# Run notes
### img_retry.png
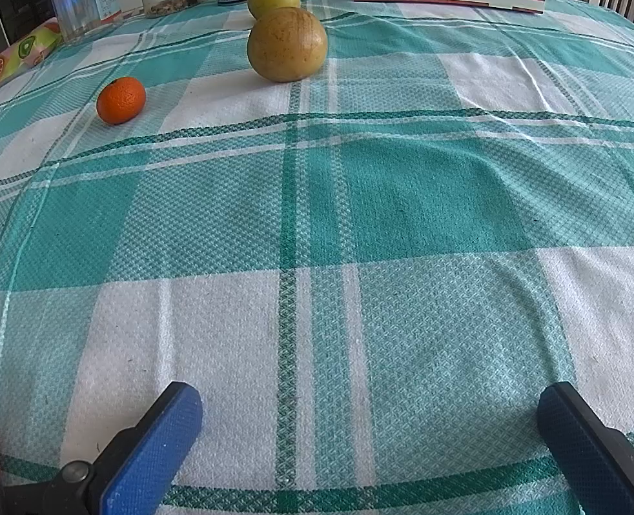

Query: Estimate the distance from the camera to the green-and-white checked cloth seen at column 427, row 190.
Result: 162mm
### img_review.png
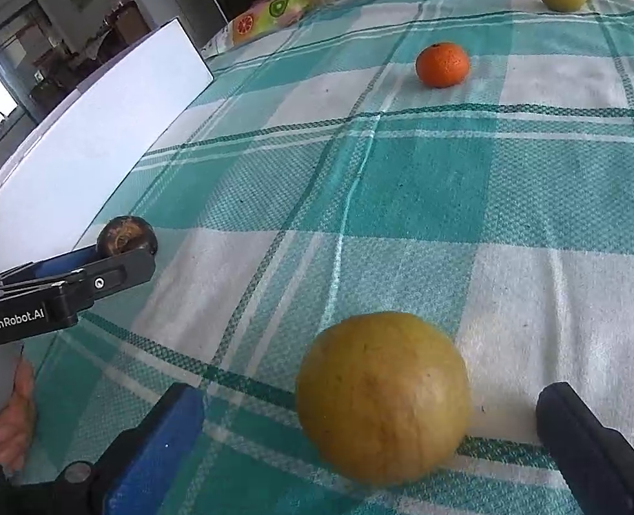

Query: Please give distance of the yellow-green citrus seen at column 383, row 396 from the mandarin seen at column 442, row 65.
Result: 214mm
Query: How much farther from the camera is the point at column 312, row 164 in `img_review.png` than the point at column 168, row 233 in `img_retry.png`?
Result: 72mm
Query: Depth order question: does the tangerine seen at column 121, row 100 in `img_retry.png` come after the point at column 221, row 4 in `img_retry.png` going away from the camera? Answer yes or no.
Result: no
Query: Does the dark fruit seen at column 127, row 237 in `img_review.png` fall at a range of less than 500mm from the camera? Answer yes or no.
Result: yes
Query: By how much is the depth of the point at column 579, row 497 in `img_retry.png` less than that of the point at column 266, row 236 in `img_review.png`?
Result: 143mm
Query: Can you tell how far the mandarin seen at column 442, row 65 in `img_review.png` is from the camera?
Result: 221mm
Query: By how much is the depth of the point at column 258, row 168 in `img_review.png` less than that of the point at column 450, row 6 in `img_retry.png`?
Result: 72mm
